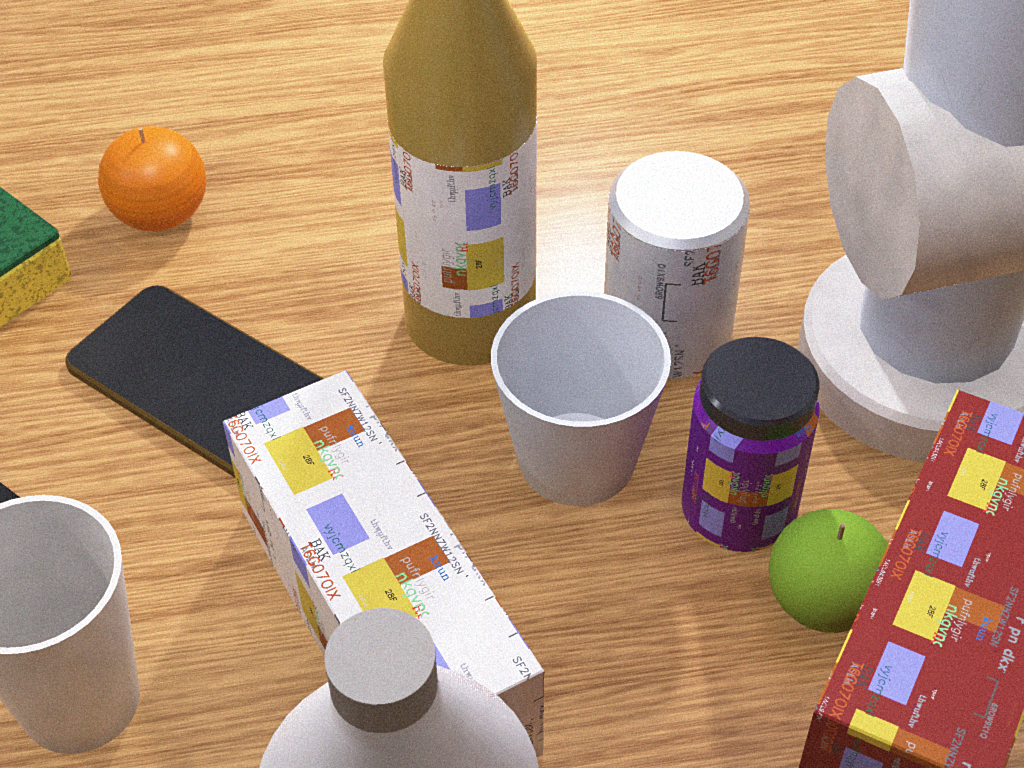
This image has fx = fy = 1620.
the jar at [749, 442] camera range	765 millimeters
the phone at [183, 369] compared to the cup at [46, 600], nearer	the cup
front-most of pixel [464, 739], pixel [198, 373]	pixel [464, 739]
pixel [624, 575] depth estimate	826 millimeters
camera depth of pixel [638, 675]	789 millimeters
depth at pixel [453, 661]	705 millimeters
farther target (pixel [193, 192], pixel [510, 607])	pixel [193, 192]
